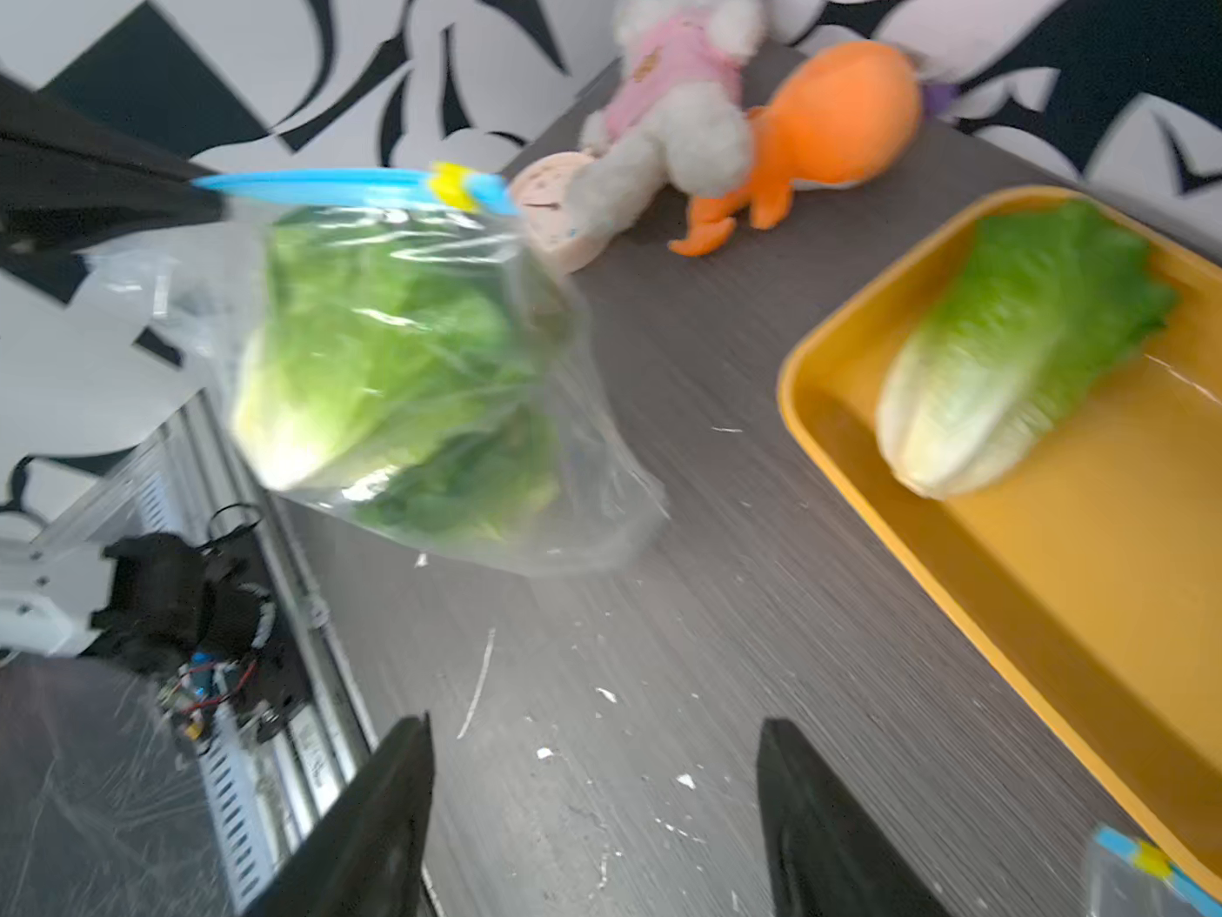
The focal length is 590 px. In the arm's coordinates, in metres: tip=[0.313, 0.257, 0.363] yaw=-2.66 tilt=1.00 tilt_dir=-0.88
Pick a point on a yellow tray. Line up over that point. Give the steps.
Yellow tray: pixel (1206, 579)
Going straight down, the gripper lands at: (775, 757)
Offset right in the picture ~ 0.255 m
Offset up in the picture ~ 0.087 m
Picture right, in the arm's axes = (cos(yaw), sin(yaw)) = (cos(-2.66), sin(-2.66)) = (-0.886, -0.463)
Picture up, in the arm's axes = (-sin(yaw), cos(yaw)) = (0.463, -0.886)
Move = offset right * picture right + offset up * picture up = 0.255 * (-0.886, -0.463) + 0.087 * (0.463, -0.886) = (-0.186, -0.195) m
New position = tip + move = (0.313, 0.257) + (-0.186, -0.195) = (0.127, 0.062) m
Length of the move = sqrt((-0.186)**2 + (-0.195)**2) = 0.269 m
Lined up already (within 0.02 m)? 0.269 >= 0.02, so no
